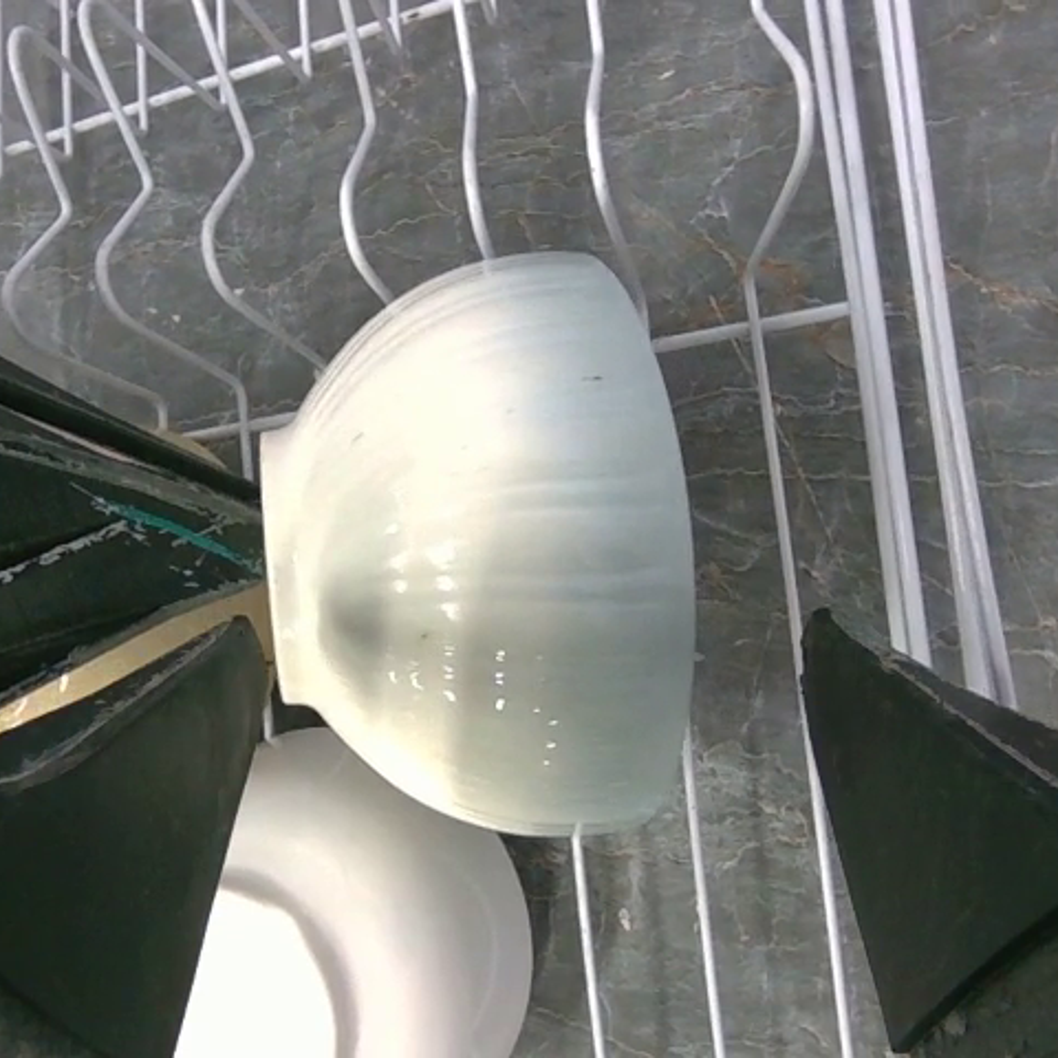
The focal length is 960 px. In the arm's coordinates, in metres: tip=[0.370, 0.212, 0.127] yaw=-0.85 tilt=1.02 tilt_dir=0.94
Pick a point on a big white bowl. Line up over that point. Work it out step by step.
Big white bowl: at (470, 472)
Spot straight below the gripper: (545, 638)
Offset right in the image ≈ -0.012 m
Offset up in the image ≈ 0.028 m
Image right, in the arm's axes = (cos(yaw), sin(yaw)) = (cos(-0.85), sin(-0.85)) = (0.660, -0.751)
Image up, in the arm's axes = (-sin(yaw), cos(yaw)) = (0.751, 0.660)
Move = offset right × image right + offset up × image up = -0.012 × (0.660, -0.751) + 0.028 × (0.751, 0.660) = (0.013, 0.027) m
Target = tip + move = (0.370, 0.212) + (0.013, 0.027) = (0.383, 0.239) m
Distance to move = √(0.013² + 0.027²) = 0.030 m
Already lined up (within 0.02 m)? 0.030 ≥ 0.02, so no
